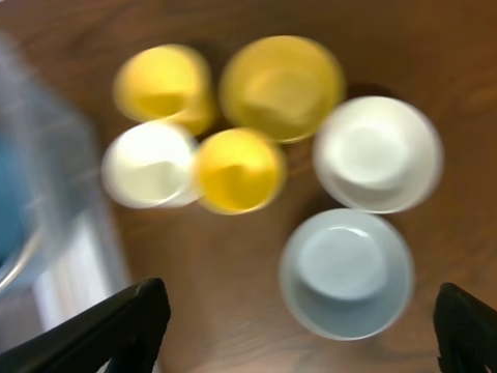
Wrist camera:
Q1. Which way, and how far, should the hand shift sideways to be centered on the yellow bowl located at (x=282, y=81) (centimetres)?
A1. The horizontal offset in the image from the tool tip to the yellow bowl located at (x=282, y=81) is 1.9 centimetres left.

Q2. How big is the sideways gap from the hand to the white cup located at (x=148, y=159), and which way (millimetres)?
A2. To line the gripper up with the white cup located at (x=148, y=159), it needs to move 151 millimetres left.

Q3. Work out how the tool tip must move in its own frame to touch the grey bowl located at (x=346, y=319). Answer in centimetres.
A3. The TCP reaches the grey bowl located at (x=346, y=319) after a tool-frame translation of 4.8 centimetres right, 18.6 centimetres down and 17.3 centimetres forward.

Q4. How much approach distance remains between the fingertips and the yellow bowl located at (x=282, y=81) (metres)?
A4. Only counting the approach direction, the yellow bowl located at (x=282, y=81) is forward of the fingertip plane by 0.341 metres.

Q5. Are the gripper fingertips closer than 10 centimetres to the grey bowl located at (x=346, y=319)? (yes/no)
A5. No.

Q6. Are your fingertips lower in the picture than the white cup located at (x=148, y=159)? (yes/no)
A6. Yes.

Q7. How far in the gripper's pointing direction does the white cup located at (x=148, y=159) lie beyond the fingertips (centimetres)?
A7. Along where the gripper points, the separation between its tips and the white cup located at (x=148, y=159) is 24.7 centimetres.

